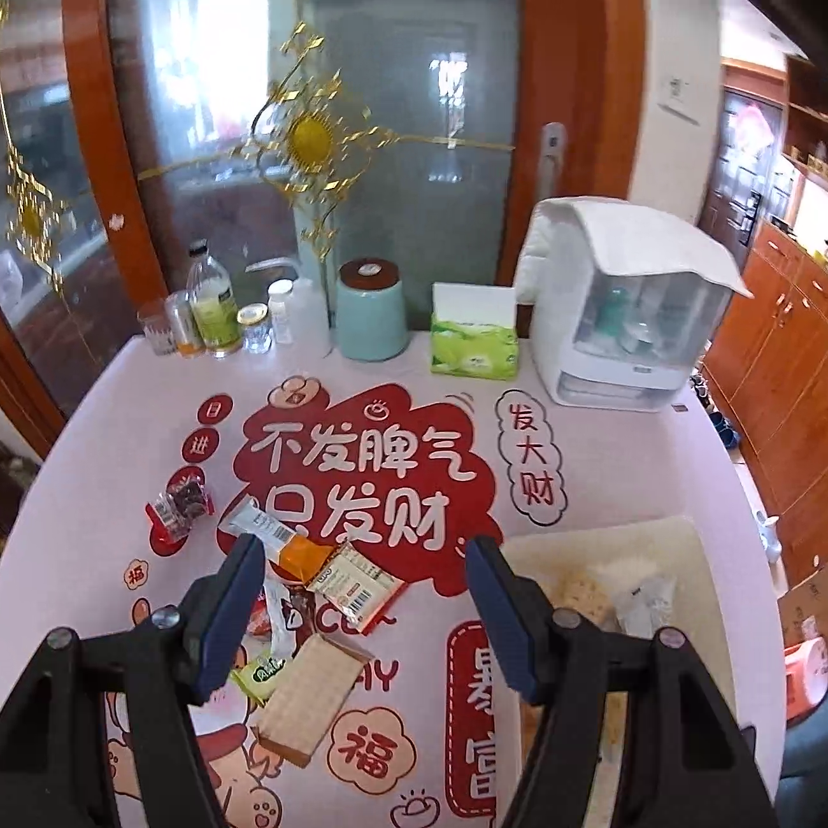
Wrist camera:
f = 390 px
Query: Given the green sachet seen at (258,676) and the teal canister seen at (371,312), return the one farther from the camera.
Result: The teal canister
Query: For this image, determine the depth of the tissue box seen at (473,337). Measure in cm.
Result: ~52.7 cm
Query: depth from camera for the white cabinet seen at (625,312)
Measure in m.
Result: ~0.399 m
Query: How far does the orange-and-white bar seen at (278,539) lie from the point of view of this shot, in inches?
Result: ~15.4 in
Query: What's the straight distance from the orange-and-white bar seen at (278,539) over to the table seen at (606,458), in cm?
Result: ~43.4 cm
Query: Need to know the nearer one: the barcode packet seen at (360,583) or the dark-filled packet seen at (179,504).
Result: The barcode packet
